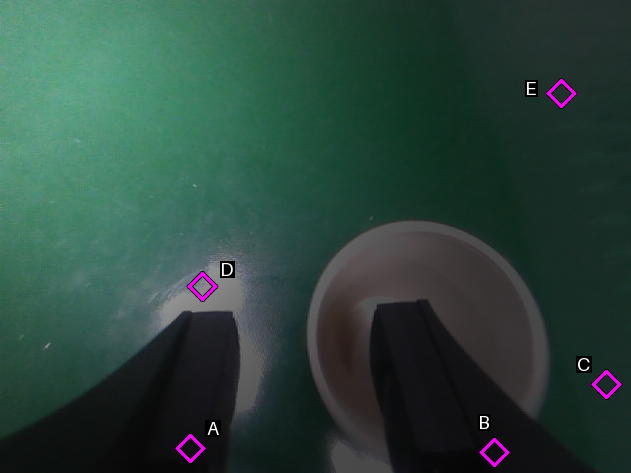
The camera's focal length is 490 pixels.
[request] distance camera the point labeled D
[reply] 27.9 cm
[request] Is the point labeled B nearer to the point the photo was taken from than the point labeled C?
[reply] yes
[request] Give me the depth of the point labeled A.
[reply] 7.3 cm
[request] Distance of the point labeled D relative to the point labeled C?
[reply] 22.6 cm
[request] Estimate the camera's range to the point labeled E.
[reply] 31.2 cm
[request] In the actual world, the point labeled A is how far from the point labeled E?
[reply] 32.0 cm
